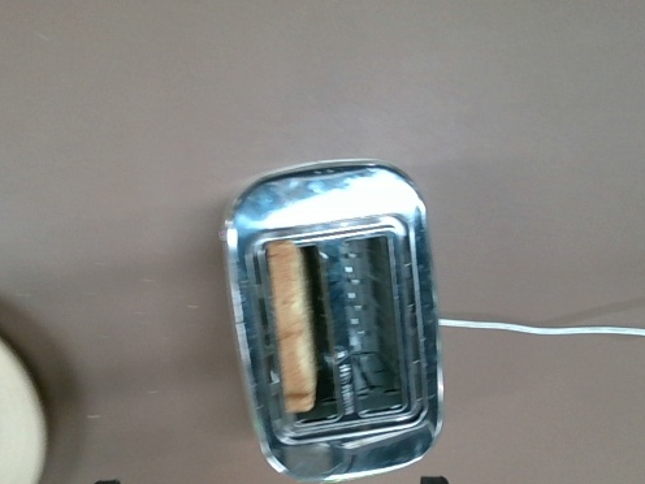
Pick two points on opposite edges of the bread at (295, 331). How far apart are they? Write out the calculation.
Real size ≈ 12.1 cm
Edge pixels: (285, 241), (304, 411)
Apparent size = √((304 − 285)² + (411 − 241)²) = 171 px
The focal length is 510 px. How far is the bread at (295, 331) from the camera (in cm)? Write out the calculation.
Distance = focal length × real size ÷ apparent size = 510 × 12.1 ÷ 171 = 36.1 cm
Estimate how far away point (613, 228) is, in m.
0.567
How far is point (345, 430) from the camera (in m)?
0.400
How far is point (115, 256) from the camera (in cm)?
53.8
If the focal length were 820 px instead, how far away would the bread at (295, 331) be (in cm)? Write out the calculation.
Distance = focal length × real size ÷ apparent size = 820 × 12.1 ÷ 171 = 58.0 cm
